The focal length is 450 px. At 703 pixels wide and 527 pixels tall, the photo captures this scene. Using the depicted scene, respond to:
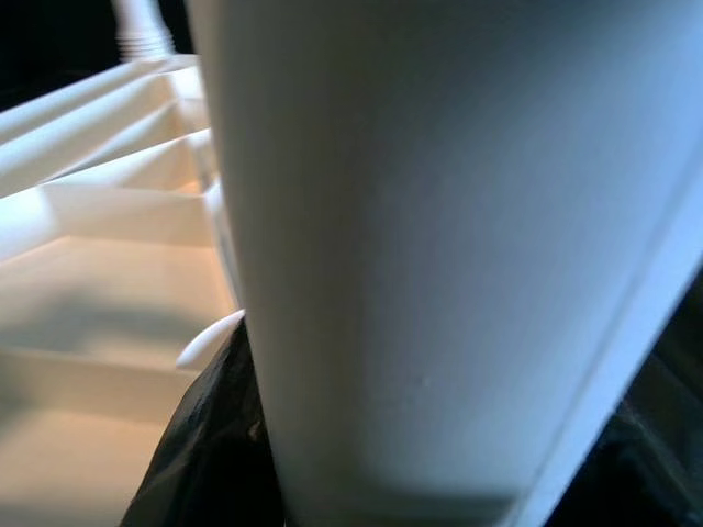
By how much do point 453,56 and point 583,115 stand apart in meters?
0.014

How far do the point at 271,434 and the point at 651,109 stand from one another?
0.192ft

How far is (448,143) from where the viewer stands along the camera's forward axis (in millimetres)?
44

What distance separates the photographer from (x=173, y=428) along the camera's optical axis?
0.200 ft

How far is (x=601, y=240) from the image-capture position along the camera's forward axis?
1.93 inches

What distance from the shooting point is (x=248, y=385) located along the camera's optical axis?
6.4cm

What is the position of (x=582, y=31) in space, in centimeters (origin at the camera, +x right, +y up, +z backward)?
(2.1, 2.0, -3.9)

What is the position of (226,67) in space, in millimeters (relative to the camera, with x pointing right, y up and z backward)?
(-13, 20, -47)

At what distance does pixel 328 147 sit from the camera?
0.152ft

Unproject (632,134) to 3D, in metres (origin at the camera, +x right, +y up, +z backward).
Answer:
(0.028, 0.012, -0.043)

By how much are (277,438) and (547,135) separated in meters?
0.050

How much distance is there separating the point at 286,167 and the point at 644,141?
0.037 metres

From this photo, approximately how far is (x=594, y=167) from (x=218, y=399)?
0.178 feet

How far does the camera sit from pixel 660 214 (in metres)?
0.049

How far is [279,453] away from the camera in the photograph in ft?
0.199

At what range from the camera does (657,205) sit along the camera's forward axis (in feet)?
0.157

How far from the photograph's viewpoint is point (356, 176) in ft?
0.155
